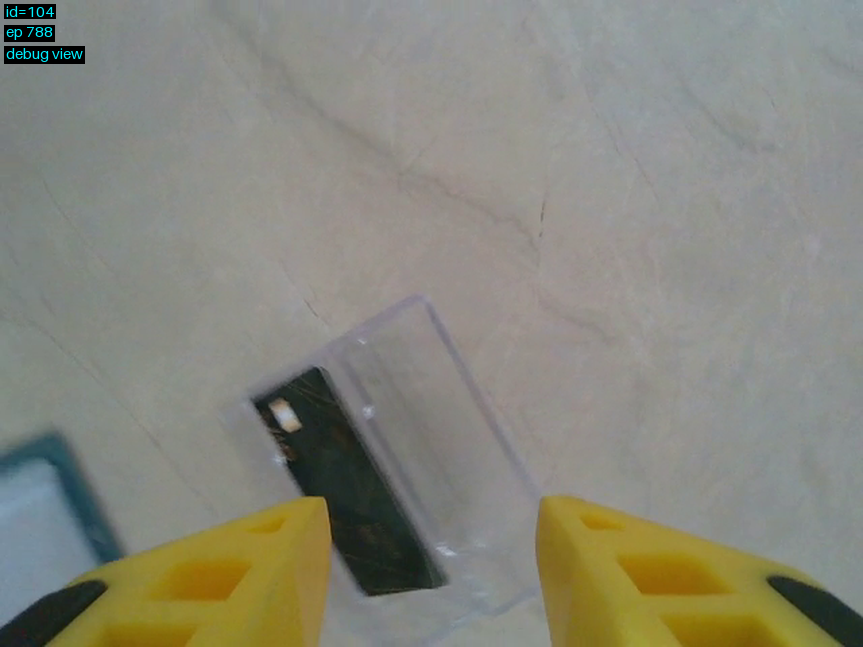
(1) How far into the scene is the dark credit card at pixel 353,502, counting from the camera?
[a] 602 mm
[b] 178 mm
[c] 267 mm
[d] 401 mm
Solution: [b] 178 mm
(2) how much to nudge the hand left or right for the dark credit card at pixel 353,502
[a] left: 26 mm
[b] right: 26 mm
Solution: [a] left: 26 mm
